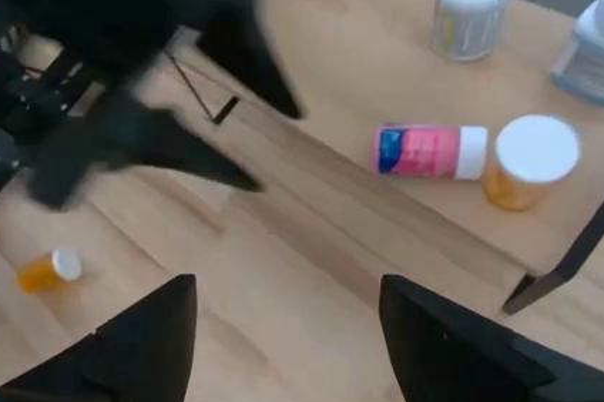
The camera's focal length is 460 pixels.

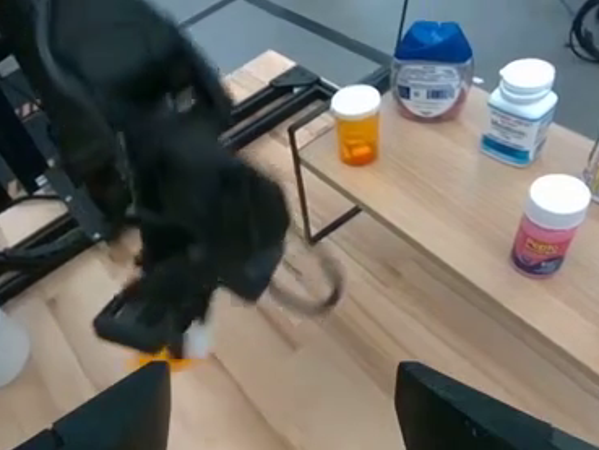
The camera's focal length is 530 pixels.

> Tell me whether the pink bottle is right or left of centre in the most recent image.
right
